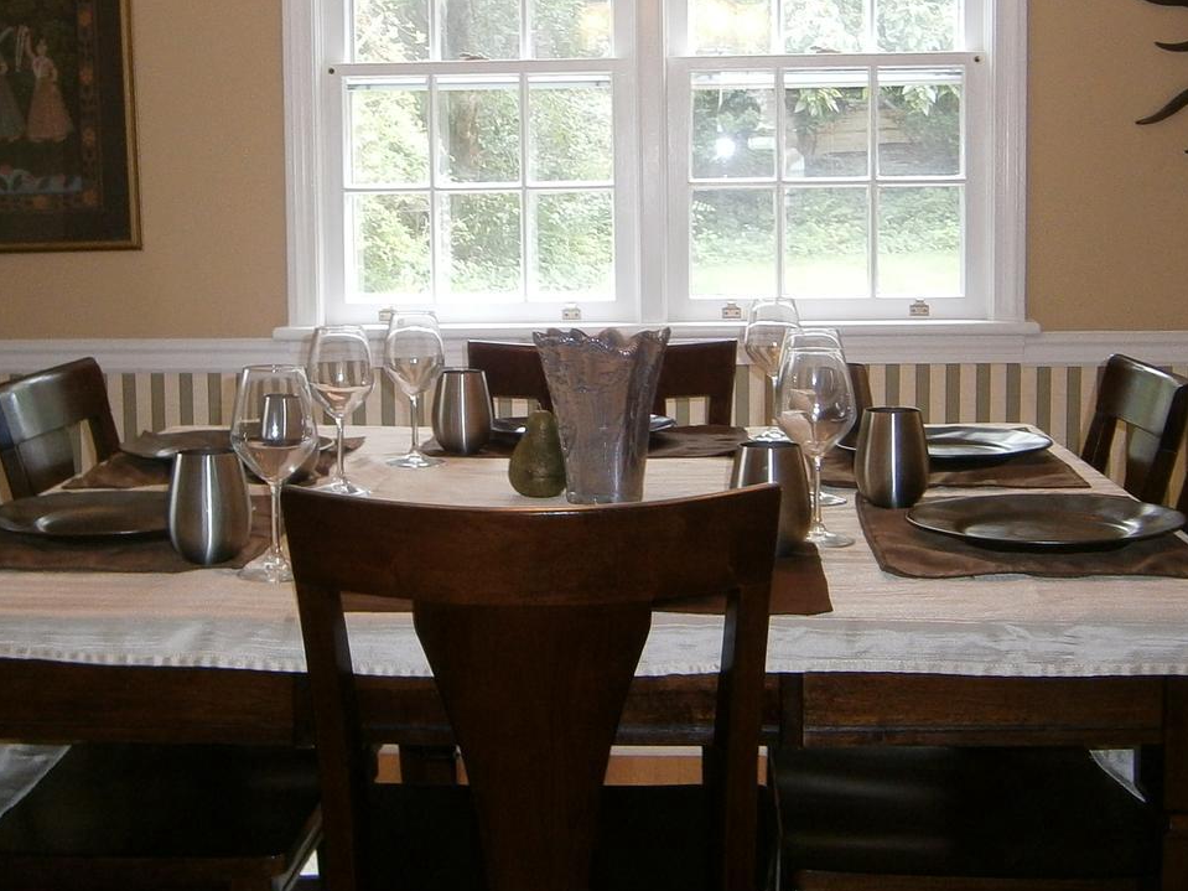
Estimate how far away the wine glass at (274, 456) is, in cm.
200.2
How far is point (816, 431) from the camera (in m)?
2.112
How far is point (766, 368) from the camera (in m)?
3.024
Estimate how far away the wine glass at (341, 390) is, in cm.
257.1
